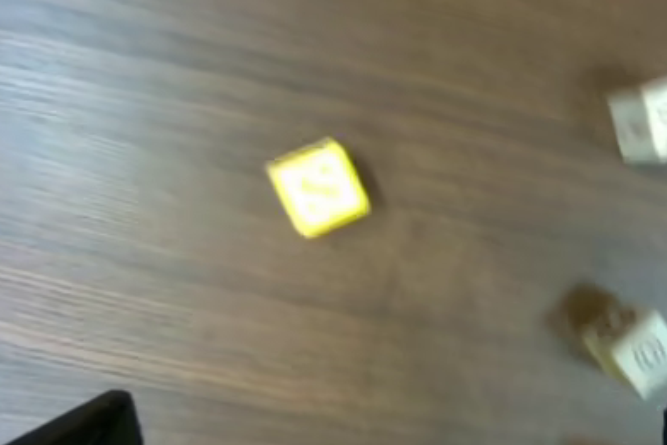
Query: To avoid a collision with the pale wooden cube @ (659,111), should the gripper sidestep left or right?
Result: Left.
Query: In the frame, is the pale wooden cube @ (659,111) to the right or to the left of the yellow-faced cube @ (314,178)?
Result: Right.
